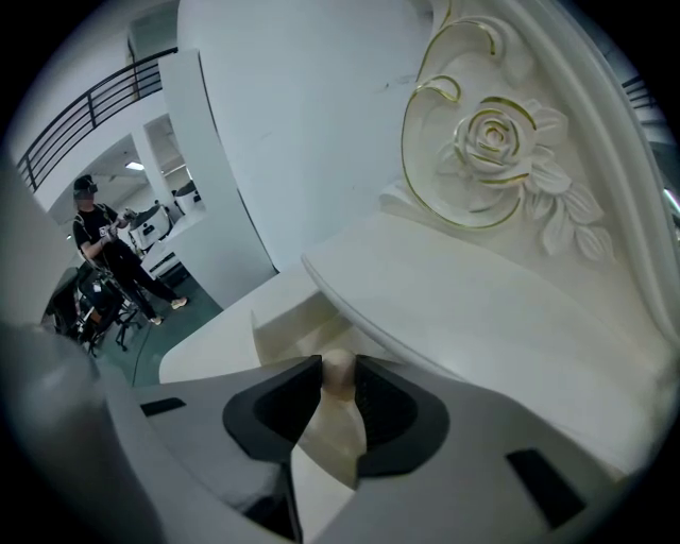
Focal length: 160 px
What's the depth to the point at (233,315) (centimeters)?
24.5 cm.
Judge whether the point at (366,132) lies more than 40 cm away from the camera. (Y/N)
N.
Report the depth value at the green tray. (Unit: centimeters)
Not in this picture.
